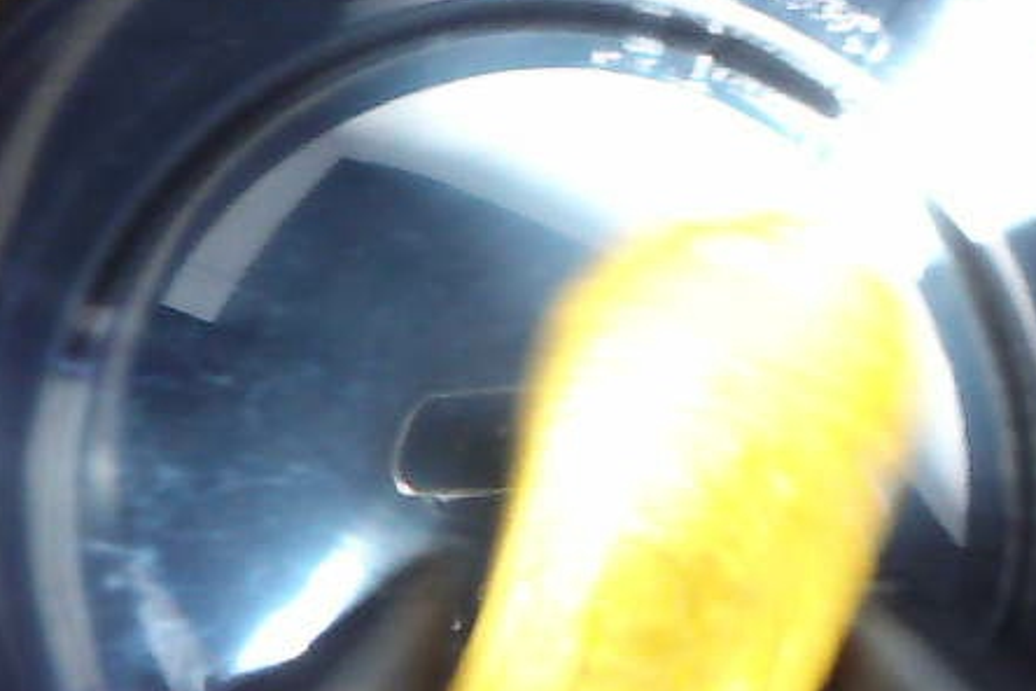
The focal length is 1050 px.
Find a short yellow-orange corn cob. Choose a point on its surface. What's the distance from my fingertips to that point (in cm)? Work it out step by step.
Where the fingertips would meet: pixel (645, 625), depth ≈ 12.3 cm
Short yellow-orange corn cob: pixel (675, 584), depth ≈ 10.1 cm
Forward = object depth - fingertip depth = 10.1 - 12.3 = -2.2 cm
Right of the fingertips ≈ 0.3 cm
Down from the fingertips ≈ -0.9 cm
Total distance = sqrt(forward^2 + right^2 + down^2) = sqrt((-2.2)^2 + 0.3^2 + (-0.9)^2) = 2.4 cm
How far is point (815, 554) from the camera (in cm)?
10.2
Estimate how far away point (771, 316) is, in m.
0.104
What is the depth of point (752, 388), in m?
0.103
